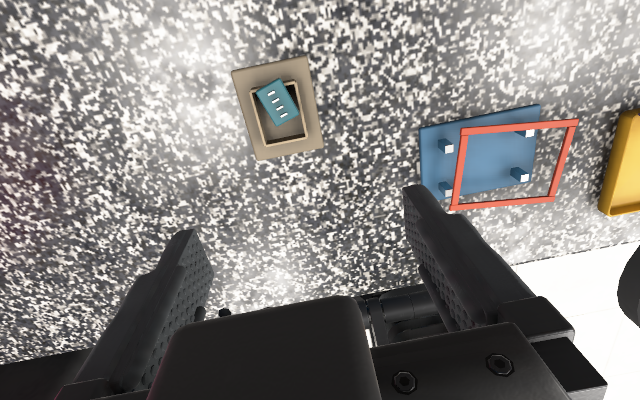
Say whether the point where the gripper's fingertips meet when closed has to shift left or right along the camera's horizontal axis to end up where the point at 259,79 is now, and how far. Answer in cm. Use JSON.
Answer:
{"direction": "left", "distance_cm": 5.4}

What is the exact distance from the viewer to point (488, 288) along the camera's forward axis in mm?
89

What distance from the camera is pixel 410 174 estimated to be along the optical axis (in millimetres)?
414

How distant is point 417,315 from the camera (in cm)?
59.6

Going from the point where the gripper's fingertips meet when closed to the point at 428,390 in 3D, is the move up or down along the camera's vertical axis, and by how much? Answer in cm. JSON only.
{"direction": "down", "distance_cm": 1.9}

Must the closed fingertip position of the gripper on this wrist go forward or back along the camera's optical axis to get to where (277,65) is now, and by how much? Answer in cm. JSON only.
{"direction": "forward", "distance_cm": 18.0}

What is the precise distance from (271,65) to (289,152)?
3.69 inches

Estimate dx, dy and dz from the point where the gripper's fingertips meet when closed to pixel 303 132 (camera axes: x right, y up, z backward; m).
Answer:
(-0.011, 0.090, -0.214)

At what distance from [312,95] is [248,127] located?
7.8 cm

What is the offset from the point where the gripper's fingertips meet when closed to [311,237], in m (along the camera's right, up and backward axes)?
(-0.004, -0.035, -0.290)

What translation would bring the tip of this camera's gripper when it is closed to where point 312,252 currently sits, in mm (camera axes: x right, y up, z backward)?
(-3, -57, -302)

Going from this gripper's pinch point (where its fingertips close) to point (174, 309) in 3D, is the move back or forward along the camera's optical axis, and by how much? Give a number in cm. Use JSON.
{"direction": "back", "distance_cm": 3.9}

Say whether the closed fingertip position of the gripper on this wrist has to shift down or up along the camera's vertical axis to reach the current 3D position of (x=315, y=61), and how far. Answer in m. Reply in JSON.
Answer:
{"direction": "up", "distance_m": 0.159}

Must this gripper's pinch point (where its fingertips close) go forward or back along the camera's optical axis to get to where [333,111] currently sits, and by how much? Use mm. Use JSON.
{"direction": "forward", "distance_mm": 213}

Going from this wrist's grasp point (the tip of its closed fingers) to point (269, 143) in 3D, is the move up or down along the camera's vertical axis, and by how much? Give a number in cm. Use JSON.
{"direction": "up", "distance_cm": 7.6}

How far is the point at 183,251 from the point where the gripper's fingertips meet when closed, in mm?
53

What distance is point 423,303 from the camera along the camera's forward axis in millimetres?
593

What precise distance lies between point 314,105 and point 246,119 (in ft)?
0.24

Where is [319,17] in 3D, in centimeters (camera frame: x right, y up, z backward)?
(0.0, 17.9, -32.7)

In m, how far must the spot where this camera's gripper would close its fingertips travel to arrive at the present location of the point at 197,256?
0.05
